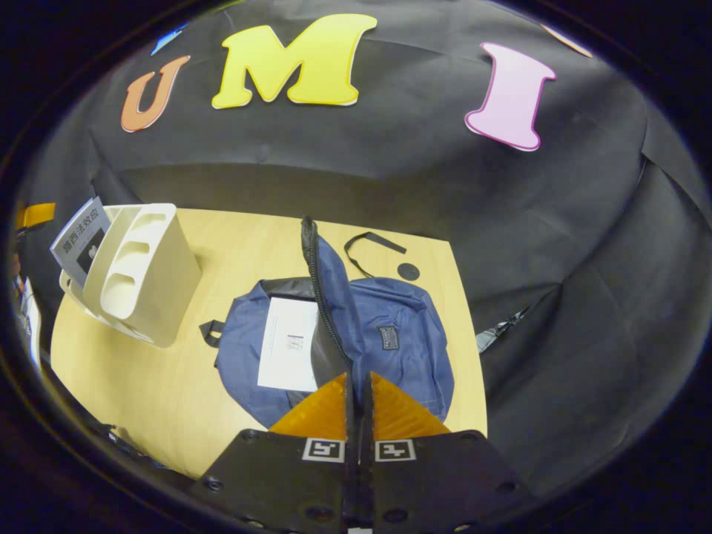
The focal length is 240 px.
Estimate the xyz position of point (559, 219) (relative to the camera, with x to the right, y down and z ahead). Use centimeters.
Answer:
(52.4, -15.9, 46.1)

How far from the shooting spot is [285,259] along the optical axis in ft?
1.823

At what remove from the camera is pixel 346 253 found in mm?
585

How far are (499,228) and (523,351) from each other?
1.776 ft

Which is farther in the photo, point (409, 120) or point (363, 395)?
point (409, 120)

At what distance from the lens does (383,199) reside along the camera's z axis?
572 millimetres

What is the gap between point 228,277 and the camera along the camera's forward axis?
1.623 feet

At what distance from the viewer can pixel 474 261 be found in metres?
0.676

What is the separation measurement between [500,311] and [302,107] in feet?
3.094

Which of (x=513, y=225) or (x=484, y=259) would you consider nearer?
(x=513, y=225)

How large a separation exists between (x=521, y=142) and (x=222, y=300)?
71.6 cm

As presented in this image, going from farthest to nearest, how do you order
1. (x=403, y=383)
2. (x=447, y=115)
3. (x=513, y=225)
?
(x=513, y=225), (x=447, y=115), (x=403, y=383)

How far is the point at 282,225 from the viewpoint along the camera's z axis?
2.107 ft

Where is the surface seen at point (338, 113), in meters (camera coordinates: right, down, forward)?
(-0.035, -0.359, 0.409)

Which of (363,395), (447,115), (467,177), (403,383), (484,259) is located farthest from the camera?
(484,259)

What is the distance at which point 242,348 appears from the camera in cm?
36.4

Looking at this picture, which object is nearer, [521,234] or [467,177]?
[467,177]

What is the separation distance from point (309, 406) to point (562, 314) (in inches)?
31.57

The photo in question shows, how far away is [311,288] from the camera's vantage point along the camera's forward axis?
47.0cm

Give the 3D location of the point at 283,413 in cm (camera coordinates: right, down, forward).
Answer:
(-11.2, 25.1, 29.8)

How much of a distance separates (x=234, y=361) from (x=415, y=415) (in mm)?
362

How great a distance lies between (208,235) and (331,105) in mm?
480

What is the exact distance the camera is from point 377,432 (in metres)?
0.076
